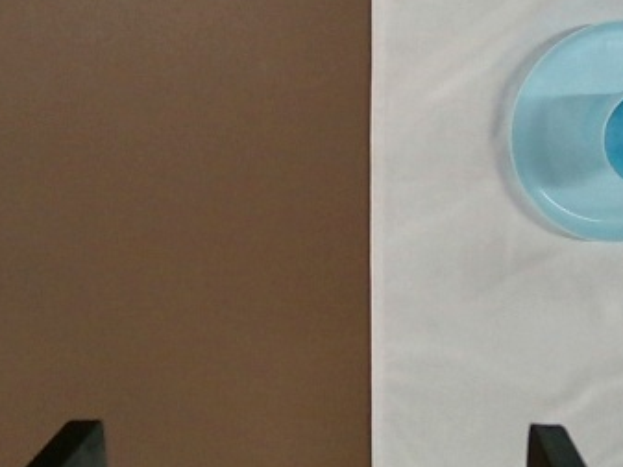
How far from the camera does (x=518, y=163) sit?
595 millimetres

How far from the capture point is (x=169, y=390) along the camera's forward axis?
2.233 ft

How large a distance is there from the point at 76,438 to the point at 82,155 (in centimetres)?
52.4

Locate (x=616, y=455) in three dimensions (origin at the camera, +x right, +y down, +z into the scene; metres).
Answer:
(0.283, 0.206, 0.656)

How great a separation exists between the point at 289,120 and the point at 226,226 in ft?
0.356

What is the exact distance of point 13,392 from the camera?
69.5 centimetres

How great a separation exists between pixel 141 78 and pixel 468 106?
0.278 m

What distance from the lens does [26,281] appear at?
66.7cm

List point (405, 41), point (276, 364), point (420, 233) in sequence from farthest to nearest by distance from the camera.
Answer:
point (276, 364)
point (420, 233)
point (405, 41)

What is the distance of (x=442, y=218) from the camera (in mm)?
617

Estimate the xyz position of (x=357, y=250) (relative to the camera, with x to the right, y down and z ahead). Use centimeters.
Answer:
(4.1, 1.4, 63.1)

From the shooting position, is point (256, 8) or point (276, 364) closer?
point (256, 8)

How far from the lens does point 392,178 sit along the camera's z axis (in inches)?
24.14

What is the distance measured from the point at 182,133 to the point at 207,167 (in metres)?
0.036

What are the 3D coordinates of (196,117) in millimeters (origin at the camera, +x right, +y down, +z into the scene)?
(-97, -100, 617)

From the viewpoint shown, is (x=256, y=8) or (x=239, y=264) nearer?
(x=256, y=8)

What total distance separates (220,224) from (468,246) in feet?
0.715

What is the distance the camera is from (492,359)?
25.38 inches

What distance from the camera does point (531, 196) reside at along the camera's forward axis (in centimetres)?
60.2

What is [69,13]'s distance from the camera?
1.990ft

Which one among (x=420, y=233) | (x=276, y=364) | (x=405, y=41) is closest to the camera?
(x=405, y=41)

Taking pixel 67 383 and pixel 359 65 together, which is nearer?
pixel 359 65

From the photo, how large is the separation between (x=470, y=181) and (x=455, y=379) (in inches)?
7.21
